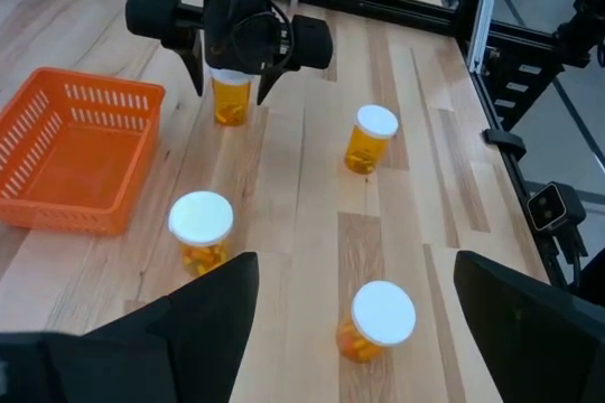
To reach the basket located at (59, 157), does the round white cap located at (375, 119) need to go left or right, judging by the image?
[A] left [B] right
A

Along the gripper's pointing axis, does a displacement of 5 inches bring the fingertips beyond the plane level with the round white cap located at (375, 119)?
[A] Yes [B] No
B

